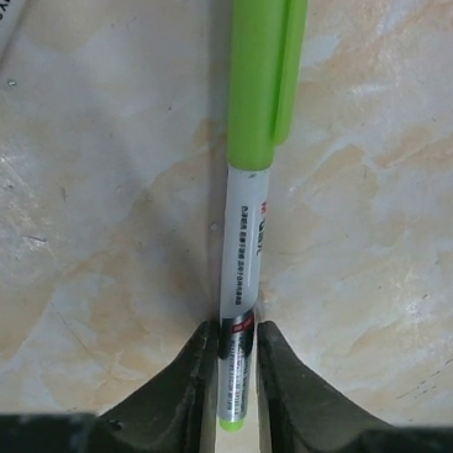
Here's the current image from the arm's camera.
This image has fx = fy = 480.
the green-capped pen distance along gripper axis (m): 0.013
